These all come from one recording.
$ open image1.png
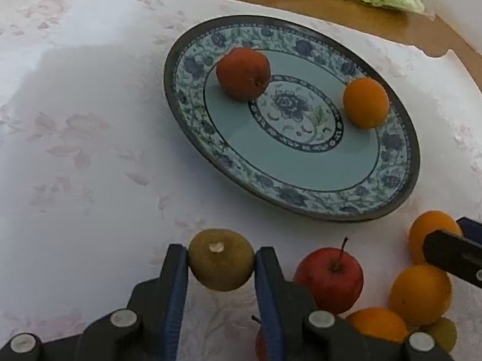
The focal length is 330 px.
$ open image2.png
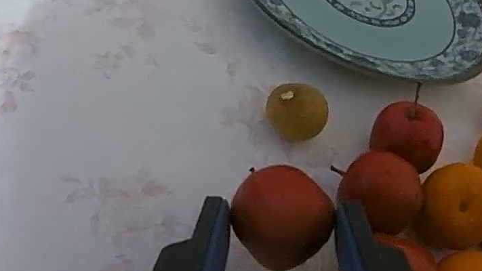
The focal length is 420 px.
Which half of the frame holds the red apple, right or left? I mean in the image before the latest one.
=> Right.
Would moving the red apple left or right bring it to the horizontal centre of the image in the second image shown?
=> Left.
